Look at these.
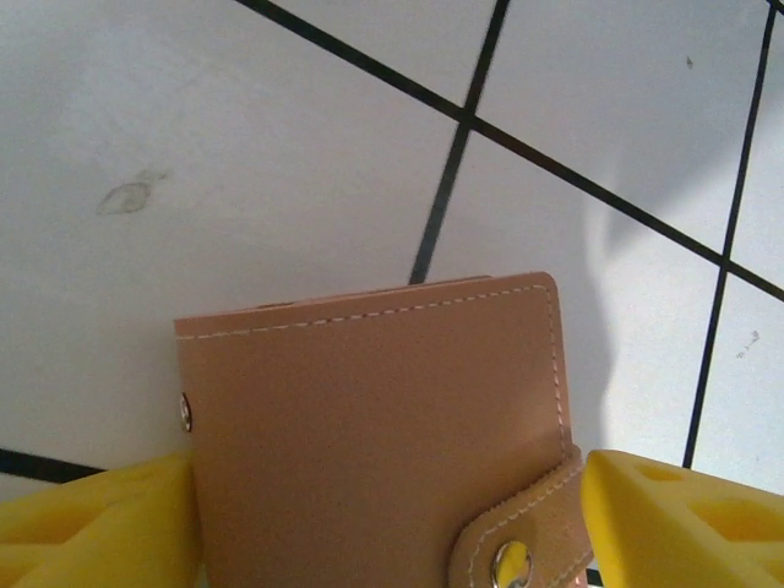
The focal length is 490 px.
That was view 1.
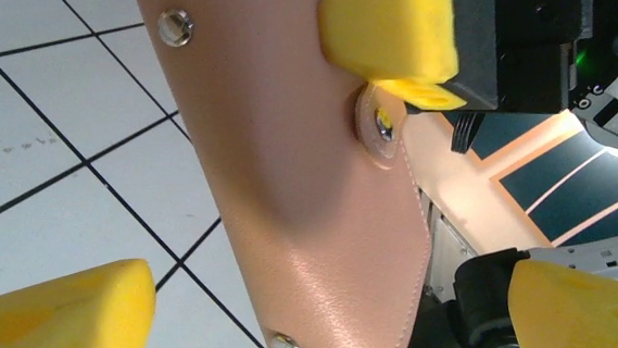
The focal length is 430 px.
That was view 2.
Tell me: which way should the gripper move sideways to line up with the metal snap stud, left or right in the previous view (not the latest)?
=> Right.
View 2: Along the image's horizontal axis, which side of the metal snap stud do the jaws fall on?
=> Right.
